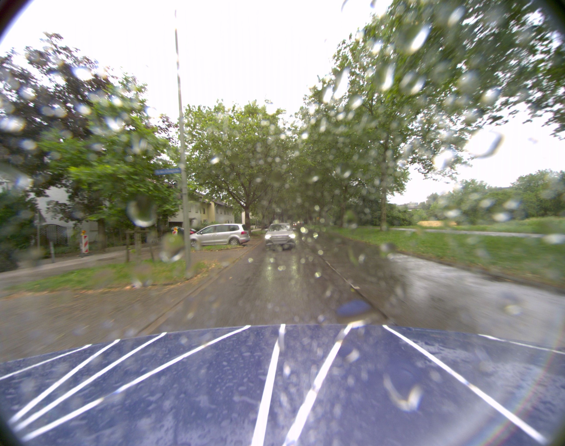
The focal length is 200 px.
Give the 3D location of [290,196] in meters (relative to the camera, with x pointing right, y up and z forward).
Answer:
(1.90, 8.69, 59.56)

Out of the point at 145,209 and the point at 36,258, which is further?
the point at 36,258

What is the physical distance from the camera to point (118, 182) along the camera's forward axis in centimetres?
502

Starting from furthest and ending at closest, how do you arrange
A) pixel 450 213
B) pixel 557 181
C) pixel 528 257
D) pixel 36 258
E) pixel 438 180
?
1. pixel 450 213
2. pixel 557 181
3. pixel 438 180
4. pixel 36 258
5. pixel 528 257

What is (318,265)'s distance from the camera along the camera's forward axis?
7751 millimetres

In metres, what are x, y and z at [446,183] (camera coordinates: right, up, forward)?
(15.26, 3.92, 18.60)

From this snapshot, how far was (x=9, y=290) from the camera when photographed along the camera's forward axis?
18.7ft

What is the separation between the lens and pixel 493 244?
845 centimetres

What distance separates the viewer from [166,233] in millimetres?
18944

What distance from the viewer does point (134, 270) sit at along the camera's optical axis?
6481 mm

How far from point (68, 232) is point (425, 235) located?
2630 cm

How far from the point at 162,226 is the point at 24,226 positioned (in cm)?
798

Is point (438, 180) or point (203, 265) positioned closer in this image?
point (203, 265)

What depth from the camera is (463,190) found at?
6431cm

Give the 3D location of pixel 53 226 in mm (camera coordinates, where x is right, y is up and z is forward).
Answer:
(-15992, -60, 13766)

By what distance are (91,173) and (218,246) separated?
8.40 metres

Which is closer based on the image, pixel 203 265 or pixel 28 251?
pixel 203 265

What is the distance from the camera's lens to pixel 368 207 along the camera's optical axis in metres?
43.0

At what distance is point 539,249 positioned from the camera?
707 cm

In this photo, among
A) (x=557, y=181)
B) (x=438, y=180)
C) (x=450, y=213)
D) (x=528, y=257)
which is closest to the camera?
(x=528, y=257)

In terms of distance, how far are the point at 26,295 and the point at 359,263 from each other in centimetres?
999

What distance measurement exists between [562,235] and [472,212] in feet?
109

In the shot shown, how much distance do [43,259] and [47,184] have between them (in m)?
5.17
